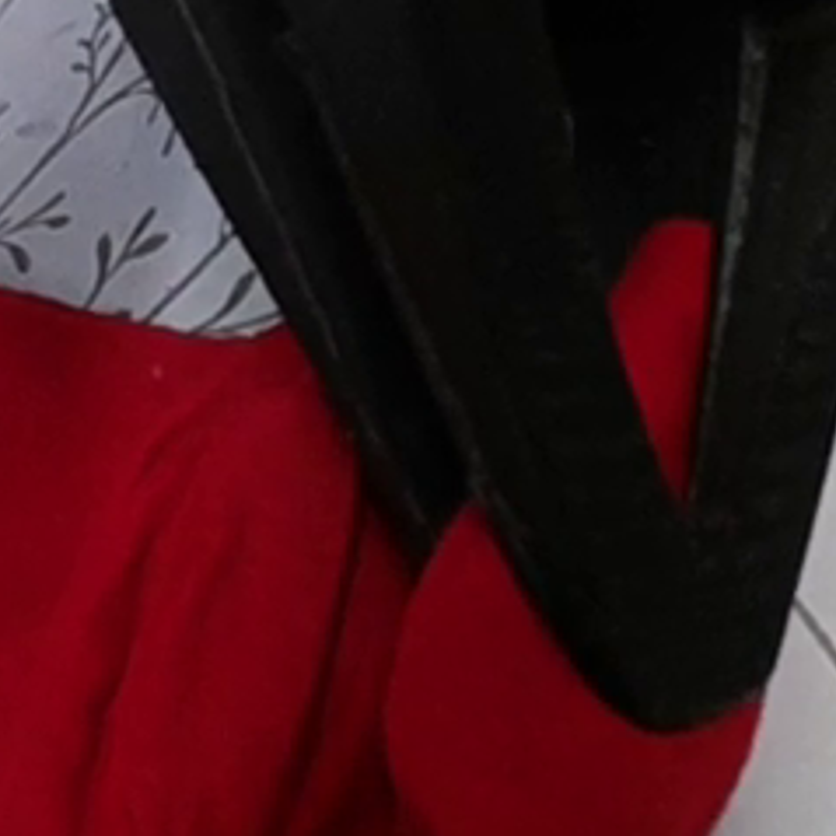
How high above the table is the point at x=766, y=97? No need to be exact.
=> 34 millimetres
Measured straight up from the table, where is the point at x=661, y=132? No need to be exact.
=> 31 millimetres
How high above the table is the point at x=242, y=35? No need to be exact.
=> 53 millimetres
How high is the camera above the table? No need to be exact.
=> 113 millimetres
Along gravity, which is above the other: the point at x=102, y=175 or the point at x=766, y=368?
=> The point at x=766, y=368
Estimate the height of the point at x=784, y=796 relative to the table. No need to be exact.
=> 0 millimetres
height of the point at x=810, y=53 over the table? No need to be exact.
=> 35 millimetres
